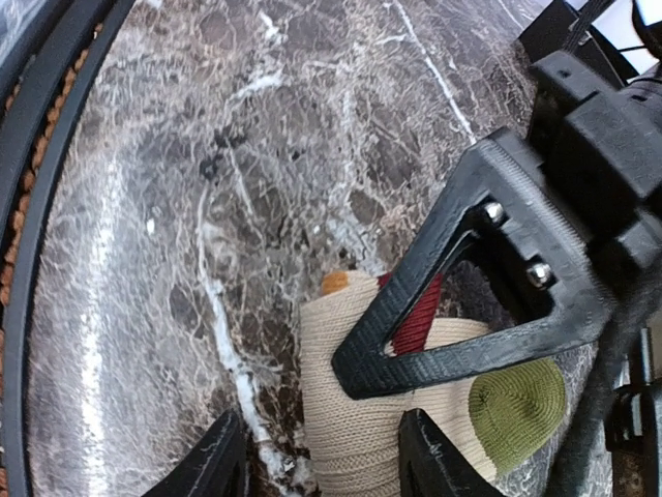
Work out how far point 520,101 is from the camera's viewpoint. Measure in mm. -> 249 millimeters
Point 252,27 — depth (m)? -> 0.170 meters
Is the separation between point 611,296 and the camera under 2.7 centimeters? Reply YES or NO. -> NO
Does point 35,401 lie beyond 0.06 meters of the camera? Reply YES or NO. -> YES
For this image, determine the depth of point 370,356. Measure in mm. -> 95 millimeters
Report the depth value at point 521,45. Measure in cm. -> 31.2 centimeters
